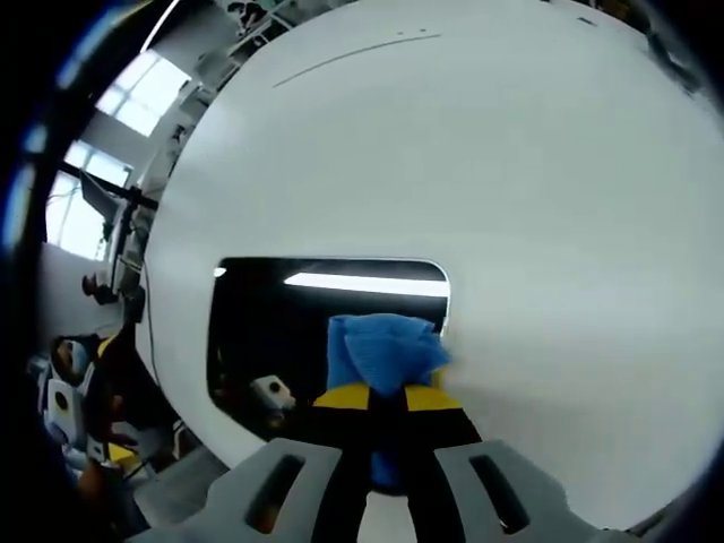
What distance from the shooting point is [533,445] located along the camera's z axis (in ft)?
0.30

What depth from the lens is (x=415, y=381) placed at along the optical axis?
0.330ft

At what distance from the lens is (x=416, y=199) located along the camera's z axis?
0.15 meters

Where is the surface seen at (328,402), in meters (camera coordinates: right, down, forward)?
(-0.018, 0.049, 0.082)

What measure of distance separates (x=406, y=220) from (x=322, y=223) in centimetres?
6.5

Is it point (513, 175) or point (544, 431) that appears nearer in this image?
point (544, 431)

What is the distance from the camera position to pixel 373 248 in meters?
0.16

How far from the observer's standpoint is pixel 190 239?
275mm

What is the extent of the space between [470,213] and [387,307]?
0.08m

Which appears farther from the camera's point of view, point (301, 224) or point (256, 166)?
point (256, 166)

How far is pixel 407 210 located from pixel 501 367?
4.43 inches

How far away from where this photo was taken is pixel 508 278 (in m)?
0.12

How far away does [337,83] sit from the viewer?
0.22 meters

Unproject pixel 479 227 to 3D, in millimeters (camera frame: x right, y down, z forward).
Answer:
(62, -29, 133)

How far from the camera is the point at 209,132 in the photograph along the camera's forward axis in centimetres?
38.4

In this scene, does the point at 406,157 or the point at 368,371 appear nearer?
the point at 368,371

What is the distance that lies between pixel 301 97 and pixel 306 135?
100 mm

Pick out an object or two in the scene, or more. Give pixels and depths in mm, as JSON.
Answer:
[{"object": "blue cleaning cloth", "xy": [382, 348], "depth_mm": 99}]
